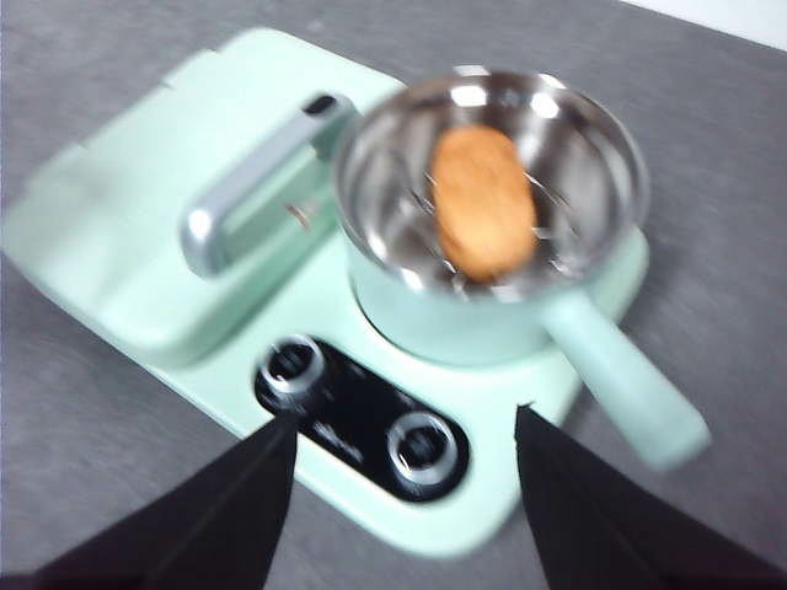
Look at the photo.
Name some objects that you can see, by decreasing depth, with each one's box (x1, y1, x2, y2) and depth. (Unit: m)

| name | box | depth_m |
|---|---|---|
| mint green pot | [336, 68, 710, 468] | 0.300 |
| orange toy food | [432, 125, 537, 281] | 0.275 |
| mint green toy stove | [4, 30, 647, 557] | 0.273 |

